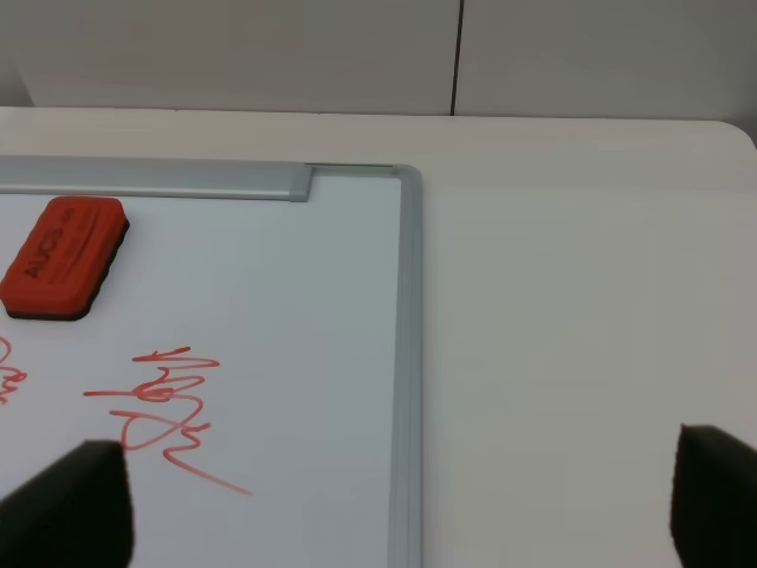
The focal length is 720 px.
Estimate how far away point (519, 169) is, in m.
0.602
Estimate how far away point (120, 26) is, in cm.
60.5
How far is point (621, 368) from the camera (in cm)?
45.9
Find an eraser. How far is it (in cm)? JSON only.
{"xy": [62, 257], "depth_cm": 49.9}
